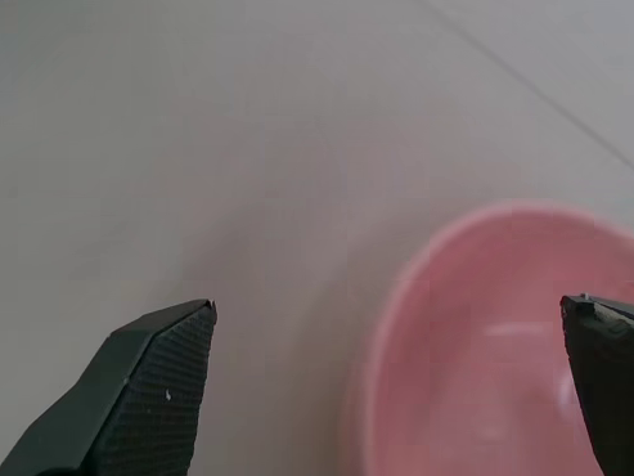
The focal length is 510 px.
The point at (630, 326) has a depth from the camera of 73 millimetres.
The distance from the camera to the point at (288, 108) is 212 millimetres.
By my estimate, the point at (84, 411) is 62 millimetres from the camera.
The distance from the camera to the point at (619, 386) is 74 millimetres.
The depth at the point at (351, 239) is 196 millimetres.
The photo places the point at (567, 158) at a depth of 259 millimetres.
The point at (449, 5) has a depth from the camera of 269 millimetres.
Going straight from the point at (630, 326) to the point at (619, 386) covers 10 millimetres.
